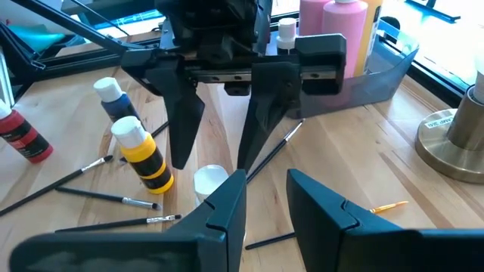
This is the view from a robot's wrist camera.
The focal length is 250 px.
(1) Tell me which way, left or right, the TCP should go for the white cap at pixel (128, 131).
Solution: left
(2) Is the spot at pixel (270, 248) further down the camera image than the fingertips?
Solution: yep
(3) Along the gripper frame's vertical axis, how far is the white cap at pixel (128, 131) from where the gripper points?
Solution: down: 21 mm
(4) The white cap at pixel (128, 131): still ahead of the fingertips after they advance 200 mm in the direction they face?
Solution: nope
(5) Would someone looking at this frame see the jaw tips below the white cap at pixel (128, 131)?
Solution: yep
